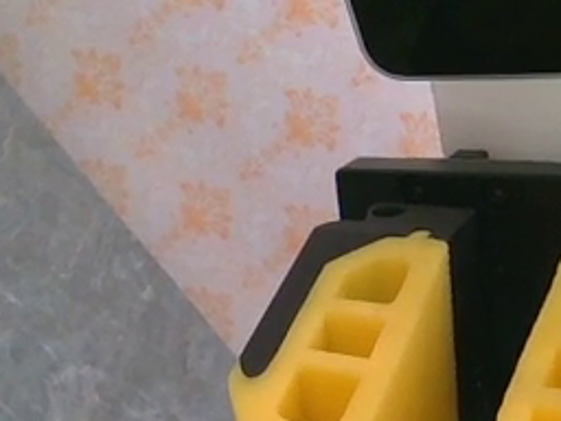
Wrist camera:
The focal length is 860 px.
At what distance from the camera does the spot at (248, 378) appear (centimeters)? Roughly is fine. 13
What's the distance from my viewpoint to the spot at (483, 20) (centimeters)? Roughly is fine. 14
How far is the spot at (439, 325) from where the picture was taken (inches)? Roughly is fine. 5
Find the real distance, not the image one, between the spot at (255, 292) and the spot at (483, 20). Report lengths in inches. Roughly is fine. 25
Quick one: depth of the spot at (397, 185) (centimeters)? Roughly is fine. 16
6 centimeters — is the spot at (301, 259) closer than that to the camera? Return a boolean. False
